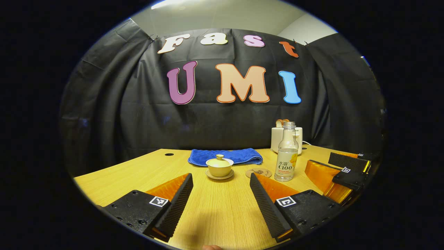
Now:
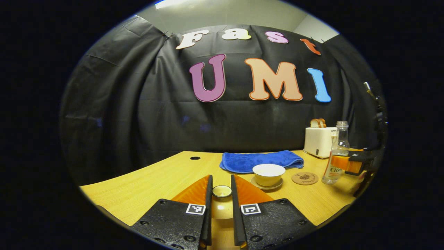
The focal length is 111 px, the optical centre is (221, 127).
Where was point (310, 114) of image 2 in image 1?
[277, 114]
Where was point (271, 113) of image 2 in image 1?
[238, 114]
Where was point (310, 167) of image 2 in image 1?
[270, 164]
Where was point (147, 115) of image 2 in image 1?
[129, 116]
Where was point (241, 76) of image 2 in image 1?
[211, 81]
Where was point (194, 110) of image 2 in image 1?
[170, 112]
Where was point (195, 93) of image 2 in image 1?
[171, 96]
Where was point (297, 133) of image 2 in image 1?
[264, 132]
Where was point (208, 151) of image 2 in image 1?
[182, 148]
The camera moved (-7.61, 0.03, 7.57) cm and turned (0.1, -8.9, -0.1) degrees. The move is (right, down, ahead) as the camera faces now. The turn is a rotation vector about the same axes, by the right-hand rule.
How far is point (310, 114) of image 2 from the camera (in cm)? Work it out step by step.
Same point in image 1: (277, 114)
Lens distortion: too large to triangulate
Estimated depth ≈ 51.8 cm
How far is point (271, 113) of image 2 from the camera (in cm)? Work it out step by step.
Same point in image 1: (238, 114)
Lens distortion: too large to triangulate
Estimated depth ≈ 56.9 cm
